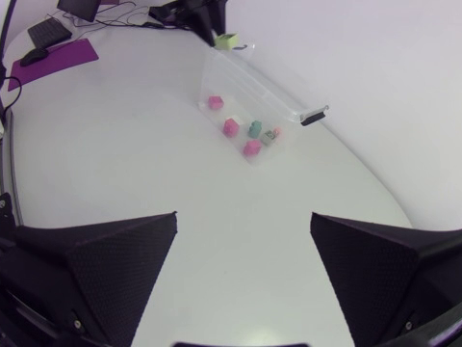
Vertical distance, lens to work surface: 342 mm
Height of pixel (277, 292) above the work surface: 0 mm
